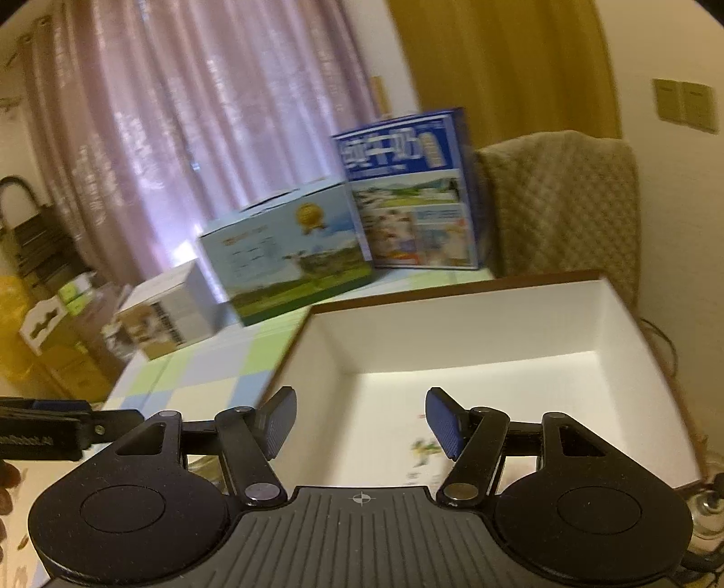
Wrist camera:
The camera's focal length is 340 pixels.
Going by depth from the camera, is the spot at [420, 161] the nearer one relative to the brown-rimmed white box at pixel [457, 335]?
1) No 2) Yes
1
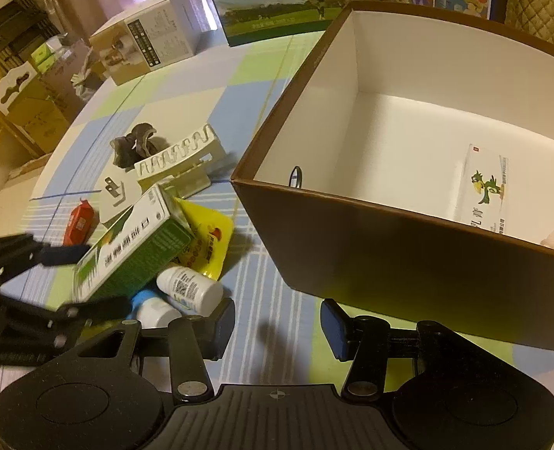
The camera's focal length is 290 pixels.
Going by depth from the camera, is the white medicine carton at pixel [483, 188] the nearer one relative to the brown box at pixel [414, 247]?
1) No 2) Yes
1
